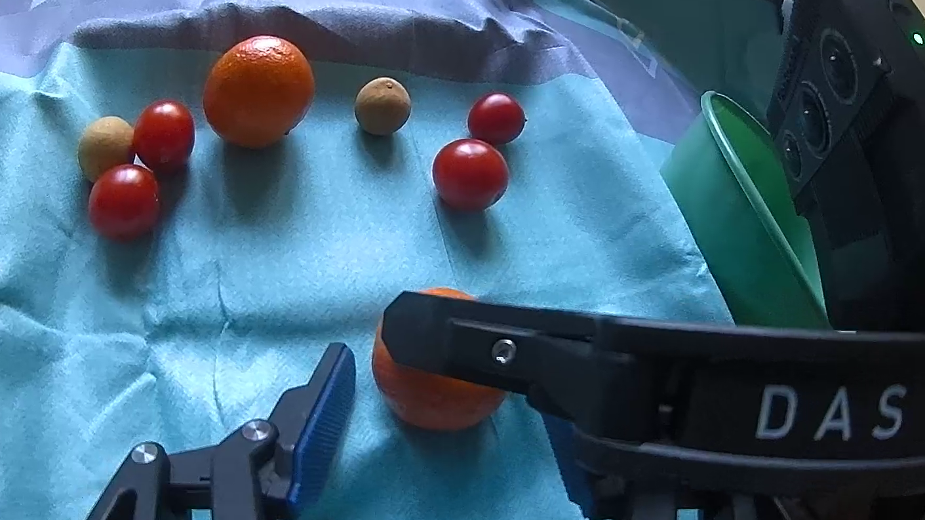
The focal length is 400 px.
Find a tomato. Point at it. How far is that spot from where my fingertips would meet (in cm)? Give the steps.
Where the fingertips would meet: pixel (449, 357), depth ≈ 13.1 cm
Tomato: pixel (469, 170), depth ≈ 15.9 cm
Ahead = object depth - fingertip depth = 15.9 - 13.1 = 2.8 cm
Right of the fingertips ≈ 0.8 cm
Down from the fingertips ≈ -6.7 cm
Total distance = √(ahead² + right² + down²) = √(2.8² + 0.8² + (-6.7)²) = 7.3 cm
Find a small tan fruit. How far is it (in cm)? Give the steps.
Position in the image: (381, 105)
Edge pixels: (359, 124), (405, 89)
Size in pixels = √((405 - 359)² + (124 - 89)²) = 58 px
Physical size ≈ 2.5 cm
Depth = focal length · physical size / size in pixels = 400 · 2.5 / 58 = 17.2 cm
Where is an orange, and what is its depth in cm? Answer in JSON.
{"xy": [257, 96], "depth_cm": 12.3}
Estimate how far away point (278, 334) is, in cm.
12.0
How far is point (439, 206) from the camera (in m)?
0.17
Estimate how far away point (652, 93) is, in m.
0.35
